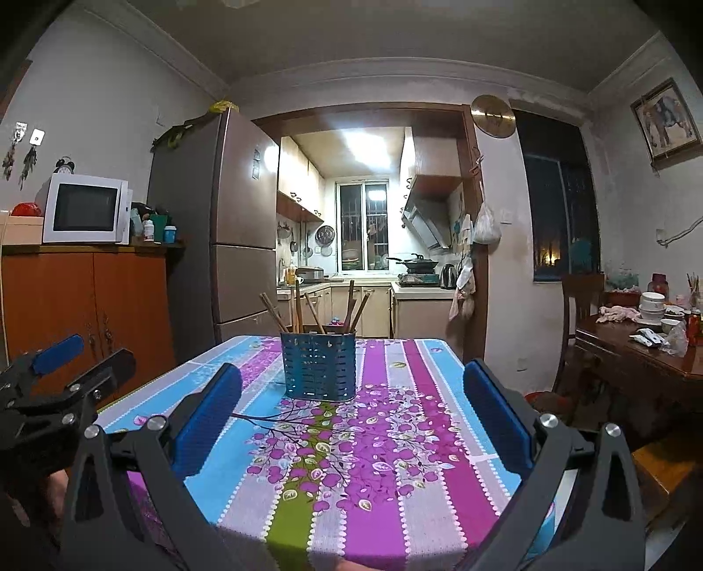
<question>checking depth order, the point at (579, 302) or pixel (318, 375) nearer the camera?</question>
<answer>pixel (318, 375)</answer>
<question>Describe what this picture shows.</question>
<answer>A robot's or hand-held gripper's dark jaws with blue pads reach toward a cloth-covered table holding a basket of sticks, with a fridge, a microwave and a small kitchen behind it.</answer>
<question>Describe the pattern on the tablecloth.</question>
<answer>It has colourful stripes with a print of flowers and branches.</answer>
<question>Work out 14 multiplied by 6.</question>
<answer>84</answer>
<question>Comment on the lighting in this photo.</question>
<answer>The kitchen at the back is brightly lit, while the front room is dimmer.</answer>
